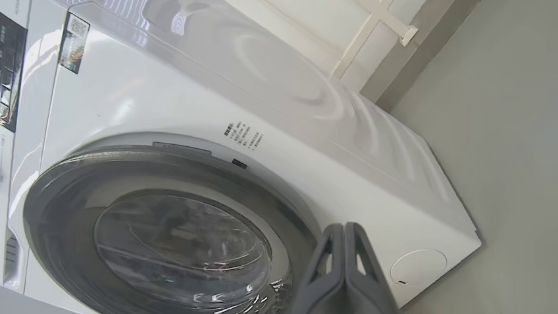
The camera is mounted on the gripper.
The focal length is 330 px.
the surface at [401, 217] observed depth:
45.6 cm
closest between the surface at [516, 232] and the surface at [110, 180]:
the surface at [110, 180]
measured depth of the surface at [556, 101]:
52.9 cm
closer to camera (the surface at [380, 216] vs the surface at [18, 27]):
the surface at [18, 27]
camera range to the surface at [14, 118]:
40.5 cm
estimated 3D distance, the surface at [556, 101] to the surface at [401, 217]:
39.1 cm
